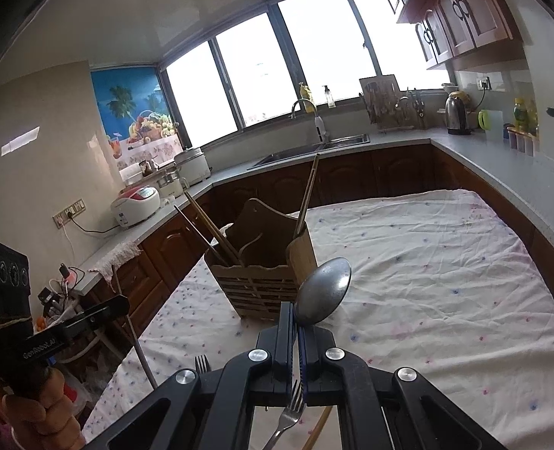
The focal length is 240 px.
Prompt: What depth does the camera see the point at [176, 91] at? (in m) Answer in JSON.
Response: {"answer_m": 2.05}

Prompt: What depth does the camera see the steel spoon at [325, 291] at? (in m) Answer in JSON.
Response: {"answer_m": 0.10}

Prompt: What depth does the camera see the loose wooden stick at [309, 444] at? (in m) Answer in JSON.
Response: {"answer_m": 0.16}

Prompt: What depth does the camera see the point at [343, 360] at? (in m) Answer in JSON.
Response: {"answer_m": 0.07}

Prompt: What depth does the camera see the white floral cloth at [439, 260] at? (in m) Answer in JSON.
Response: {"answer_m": 0.33}

